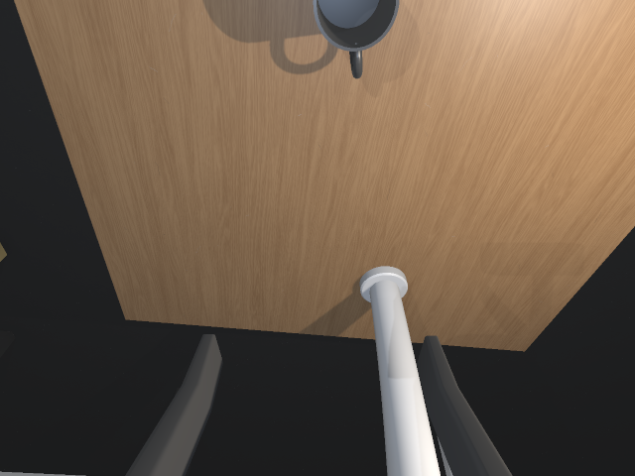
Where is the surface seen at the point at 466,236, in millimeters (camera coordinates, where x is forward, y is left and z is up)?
(619, -259, 3)

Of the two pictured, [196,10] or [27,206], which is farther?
[27,206]

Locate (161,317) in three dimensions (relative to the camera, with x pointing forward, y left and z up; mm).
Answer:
(768, 336, -172)

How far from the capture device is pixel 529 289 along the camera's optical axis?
2.308 ft

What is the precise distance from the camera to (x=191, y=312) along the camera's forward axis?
0.756 meters

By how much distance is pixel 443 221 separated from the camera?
59.9 centimetres

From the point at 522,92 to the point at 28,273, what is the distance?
2.221 m

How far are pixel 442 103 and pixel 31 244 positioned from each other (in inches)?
76.77

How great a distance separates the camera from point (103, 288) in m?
1.876

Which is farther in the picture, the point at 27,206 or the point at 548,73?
the point at 27,206

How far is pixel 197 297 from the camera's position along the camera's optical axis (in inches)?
28.58

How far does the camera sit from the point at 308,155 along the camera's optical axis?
52.2 centimetres

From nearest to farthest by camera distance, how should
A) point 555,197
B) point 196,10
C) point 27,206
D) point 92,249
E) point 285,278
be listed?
point 196,10
point 555,197
point 285,278
point 27,206
point 92,249

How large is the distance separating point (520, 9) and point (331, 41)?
241 mm

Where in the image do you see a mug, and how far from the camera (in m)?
(355, 25), 0.413 m

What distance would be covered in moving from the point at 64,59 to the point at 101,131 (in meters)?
0.093

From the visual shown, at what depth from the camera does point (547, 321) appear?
76.9 centimetres

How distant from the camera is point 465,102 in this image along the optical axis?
1.551ft
